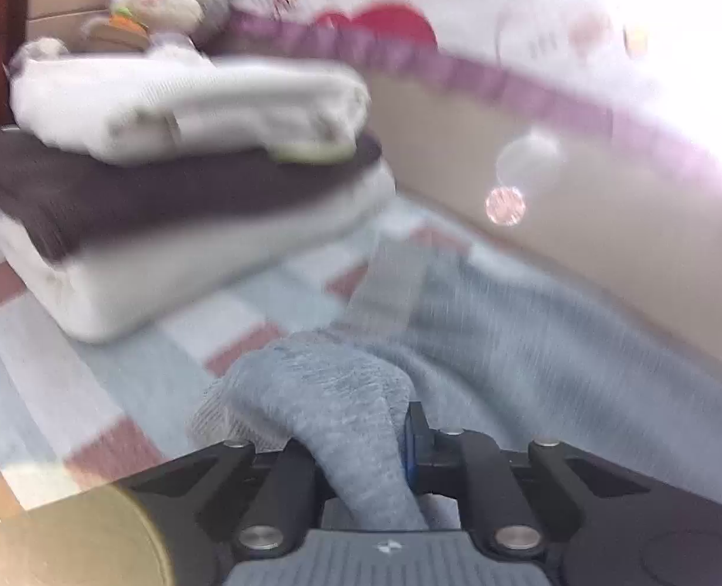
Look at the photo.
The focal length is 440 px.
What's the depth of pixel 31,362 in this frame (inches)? 10.2 in.
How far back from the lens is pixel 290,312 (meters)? 0.347 m.
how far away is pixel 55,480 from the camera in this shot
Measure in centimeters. 19.6 cm.
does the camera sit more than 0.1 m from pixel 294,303 Yep.
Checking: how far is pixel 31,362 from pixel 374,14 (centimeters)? 57.7 cm.
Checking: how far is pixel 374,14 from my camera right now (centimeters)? 52.5 cm.
